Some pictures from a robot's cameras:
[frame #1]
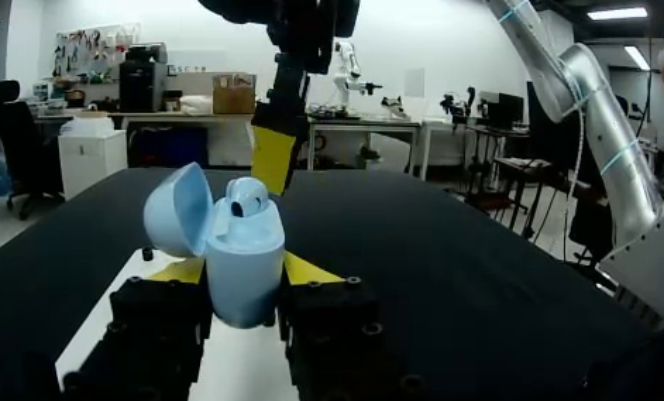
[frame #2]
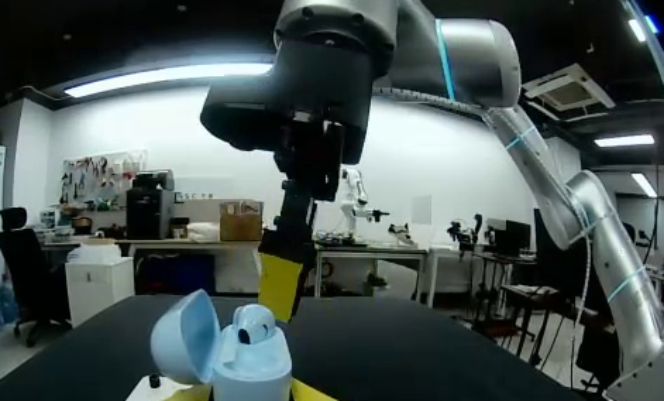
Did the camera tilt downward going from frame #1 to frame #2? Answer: no
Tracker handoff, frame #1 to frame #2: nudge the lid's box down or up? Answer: down
